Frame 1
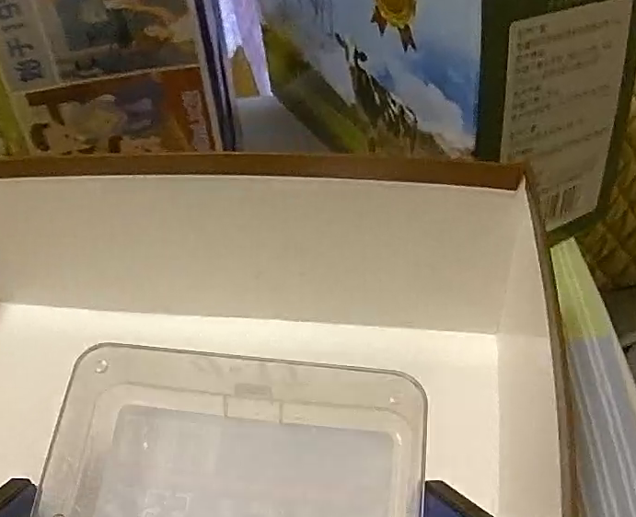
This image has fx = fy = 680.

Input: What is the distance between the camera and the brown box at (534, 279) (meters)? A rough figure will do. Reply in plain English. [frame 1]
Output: 0.28 metres from the camera.
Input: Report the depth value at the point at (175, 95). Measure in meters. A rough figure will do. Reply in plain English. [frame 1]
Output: Somewhere near 0.40 metres.
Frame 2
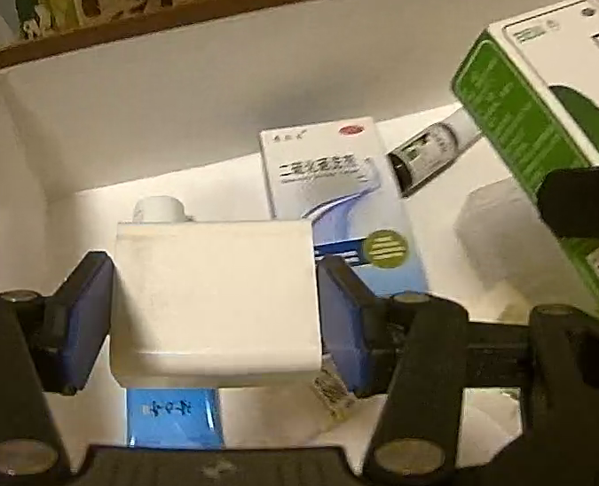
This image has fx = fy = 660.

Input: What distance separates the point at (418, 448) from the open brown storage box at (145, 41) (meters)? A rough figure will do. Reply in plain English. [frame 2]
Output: Just about 0.28 metres.
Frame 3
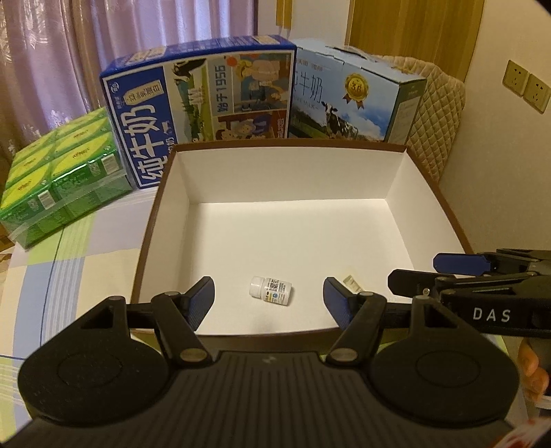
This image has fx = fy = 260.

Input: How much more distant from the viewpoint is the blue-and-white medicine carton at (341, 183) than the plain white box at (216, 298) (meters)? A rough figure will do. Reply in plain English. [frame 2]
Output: Close to 0.18 metres.
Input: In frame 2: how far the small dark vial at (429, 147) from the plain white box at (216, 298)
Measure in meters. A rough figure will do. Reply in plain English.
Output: Around 0.25 metres.
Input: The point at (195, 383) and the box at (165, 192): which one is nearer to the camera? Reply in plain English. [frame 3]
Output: Looks like the point at (195, 383).
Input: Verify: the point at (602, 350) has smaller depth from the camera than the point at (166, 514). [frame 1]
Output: no
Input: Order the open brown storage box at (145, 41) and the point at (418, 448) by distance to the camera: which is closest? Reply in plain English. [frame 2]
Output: Should be the point at (418, 448).
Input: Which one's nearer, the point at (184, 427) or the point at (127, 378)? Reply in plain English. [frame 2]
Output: That would be the point at (127, 378).
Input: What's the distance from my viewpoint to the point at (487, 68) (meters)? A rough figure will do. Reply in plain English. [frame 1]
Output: Roughly 0.31 metres from the viewpoint.
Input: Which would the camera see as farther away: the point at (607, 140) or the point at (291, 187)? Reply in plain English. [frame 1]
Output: The point at (607, 140) lies farther out.
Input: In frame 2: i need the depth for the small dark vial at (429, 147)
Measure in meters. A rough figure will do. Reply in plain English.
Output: Maybe 0.37 metres.
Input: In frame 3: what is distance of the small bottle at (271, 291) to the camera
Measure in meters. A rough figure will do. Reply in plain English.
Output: Depth: 0.29 metres.
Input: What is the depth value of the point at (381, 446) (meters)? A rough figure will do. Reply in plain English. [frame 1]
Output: It's 0.13 metres away.
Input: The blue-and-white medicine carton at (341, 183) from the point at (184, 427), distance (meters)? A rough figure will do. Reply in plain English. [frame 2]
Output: About 0.14 metres apart.
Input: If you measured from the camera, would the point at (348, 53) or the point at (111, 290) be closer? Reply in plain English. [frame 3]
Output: The point at (111, 290) is nearer.
